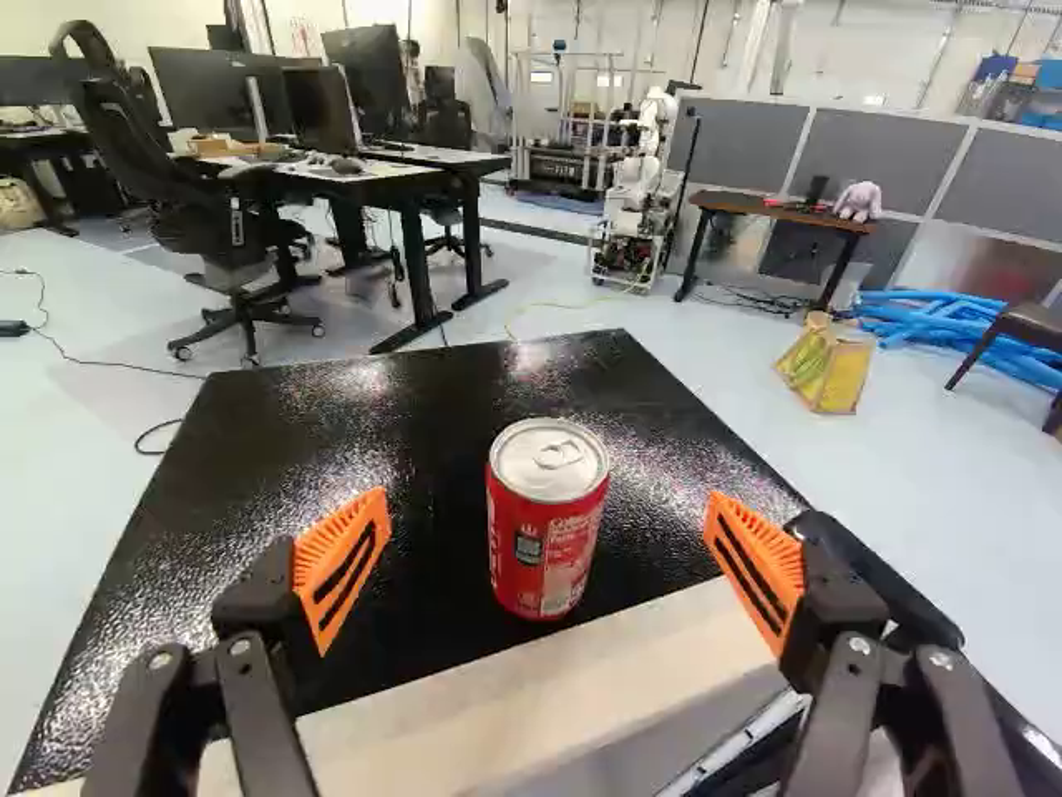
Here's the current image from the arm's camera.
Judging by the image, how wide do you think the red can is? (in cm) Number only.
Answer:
5.1
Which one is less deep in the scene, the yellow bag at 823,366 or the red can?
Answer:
red can
